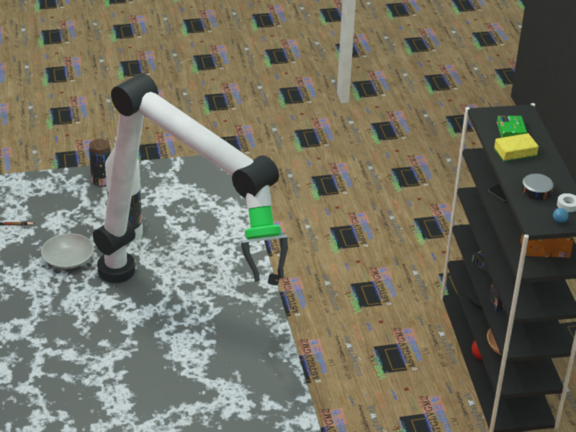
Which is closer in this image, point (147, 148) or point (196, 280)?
point (196, 280)

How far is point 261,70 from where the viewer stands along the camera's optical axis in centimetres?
557.3

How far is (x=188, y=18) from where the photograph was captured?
5903 millimetres

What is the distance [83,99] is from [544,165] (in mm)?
2274

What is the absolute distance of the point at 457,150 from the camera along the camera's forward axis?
5146mm

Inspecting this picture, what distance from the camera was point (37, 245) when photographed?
351.0 cm

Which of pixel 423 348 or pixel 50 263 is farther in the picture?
pixel 423 348

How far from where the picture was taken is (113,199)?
10.594 feet

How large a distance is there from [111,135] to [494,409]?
6.653 ft

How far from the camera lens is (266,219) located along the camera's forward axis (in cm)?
297.9

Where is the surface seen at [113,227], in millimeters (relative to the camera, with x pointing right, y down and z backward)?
(-440, 30, -3299)

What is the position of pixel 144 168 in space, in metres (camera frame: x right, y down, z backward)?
(-0.417, -0.139, -3.801)

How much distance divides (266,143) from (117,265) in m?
1.842

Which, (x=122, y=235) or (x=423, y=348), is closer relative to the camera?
(x=122, y=235)

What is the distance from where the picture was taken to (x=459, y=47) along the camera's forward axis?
5769 mm

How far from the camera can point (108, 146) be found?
3662 millimetres

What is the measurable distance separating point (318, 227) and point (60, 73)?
146.0cm
